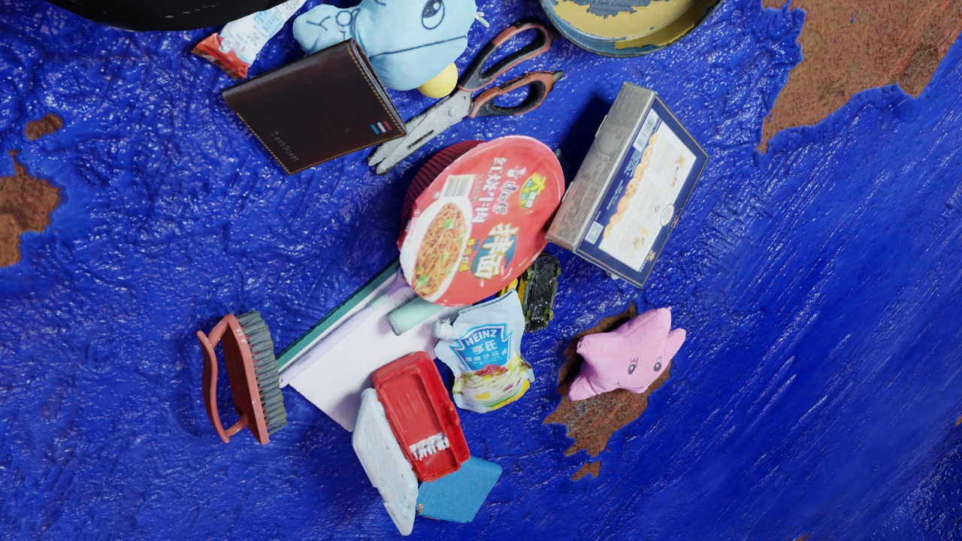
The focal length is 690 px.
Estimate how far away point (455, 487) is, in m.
0.938
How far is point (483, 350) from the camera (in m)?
0.813
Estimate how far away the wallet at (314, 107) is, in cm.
57.4
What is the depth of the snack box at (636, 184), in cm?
76.6
